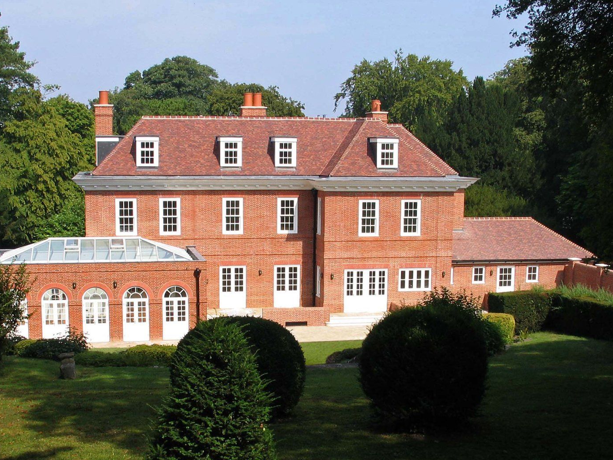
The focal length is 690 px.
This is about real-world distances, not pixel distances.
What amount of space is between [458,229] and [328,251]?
7250 mm

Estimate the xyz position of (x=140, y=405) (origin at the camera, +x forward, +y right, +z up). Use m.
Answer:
(13.50, -3.30, -3.49)

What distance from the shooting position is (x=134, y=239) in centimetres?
2884

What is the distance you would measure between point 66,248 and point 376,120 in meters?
16.1

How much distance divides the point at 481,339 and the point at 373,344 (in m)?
1.74

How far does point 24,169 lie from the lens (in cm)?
4492

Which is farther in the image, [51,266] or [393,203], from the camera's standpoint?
[393,203]

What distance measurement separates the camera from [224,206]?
32.0 m

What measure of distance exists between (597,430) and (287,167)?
2298cm

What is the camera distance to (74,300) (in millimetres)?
26320

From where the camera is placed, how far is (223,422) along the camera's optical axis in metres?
7.75

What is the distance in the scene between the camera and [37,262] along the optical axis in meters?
26.1

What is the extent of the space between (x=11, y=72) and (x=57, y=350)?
3719 centimetres

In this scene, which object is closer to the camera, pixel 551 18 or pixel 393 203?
pixel 551 18

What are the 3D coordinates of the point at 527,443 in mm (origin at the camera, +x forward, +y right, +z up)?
(10913, 3437, -3326)

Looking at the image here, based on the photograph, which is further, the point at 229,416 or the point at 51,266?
the point at 51,266

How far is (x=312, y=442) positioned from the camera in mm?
10988

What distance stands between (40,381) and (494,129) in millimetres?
38667

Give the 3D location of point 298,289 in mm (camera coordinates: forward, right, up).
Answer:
(33195, -393, -2893)

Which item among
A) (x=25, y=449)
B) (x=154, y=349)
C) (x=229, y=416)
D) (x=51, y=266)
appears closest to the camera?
(x=229, y=416)

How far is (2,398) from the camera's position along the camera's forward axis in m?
13.5

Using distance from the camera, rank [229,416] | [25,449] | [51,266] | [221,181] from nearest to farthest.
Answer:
[229,416]
[25,449]
[51,266]
[221,181]

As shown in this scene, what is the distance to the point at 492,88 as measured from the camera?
4956 cm
